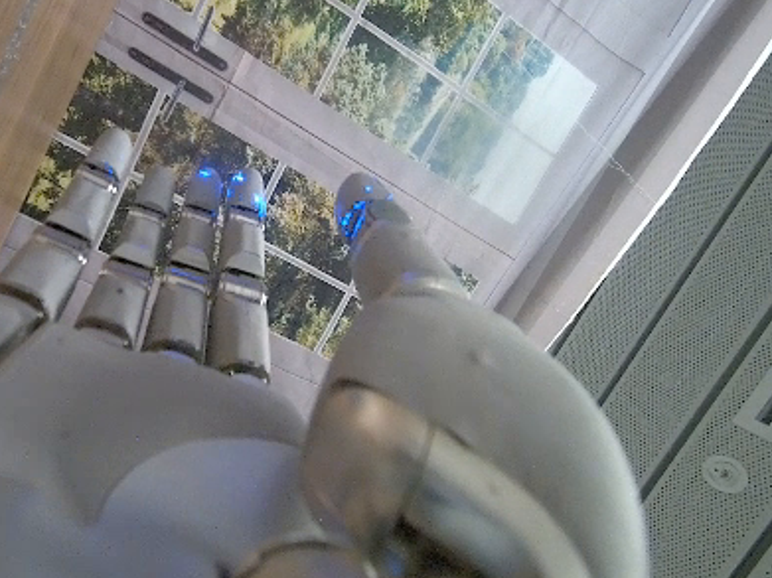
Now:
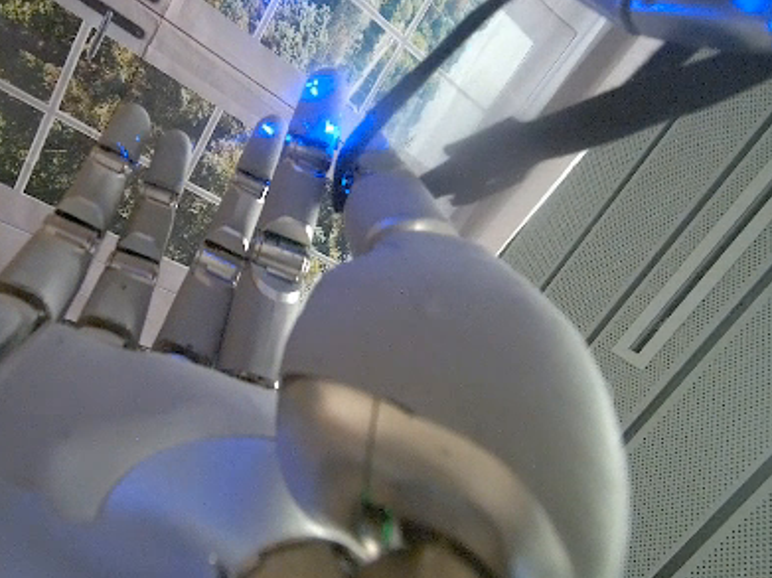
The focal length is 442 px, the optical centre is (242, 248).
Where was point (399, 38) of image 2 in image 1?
[457, 89]
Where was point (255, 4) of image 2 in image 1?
[315, 66]
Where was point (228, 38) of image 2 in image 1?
[290, 98]
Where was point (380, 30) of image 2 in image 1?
[436, 82]
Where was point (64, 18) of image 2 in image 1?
[141, 89]
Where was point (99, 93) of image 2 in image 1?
[171, 154]
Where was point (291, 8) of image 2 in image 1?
[349, 68]
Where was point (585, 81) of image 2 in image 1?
[660, 120]
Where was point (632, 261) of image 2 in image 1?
[741, 317]
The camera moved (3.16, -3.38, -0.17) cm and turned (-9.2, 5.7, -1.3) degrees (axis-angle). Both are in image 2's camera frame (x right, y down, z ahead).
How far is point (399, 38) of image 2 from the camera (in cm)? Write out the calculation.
Match in image 1: (457, 89)
Lens distortion: small, but non-square pixels can throw off triangulation
Depth ≈ 64.8 cm
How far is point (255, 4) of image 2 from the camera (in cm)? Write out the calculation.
Match in image 1: (315, 66)
Lens distortion: small, but non-square pixels can throw off triangulation
Depth ≈ 59.0 cm
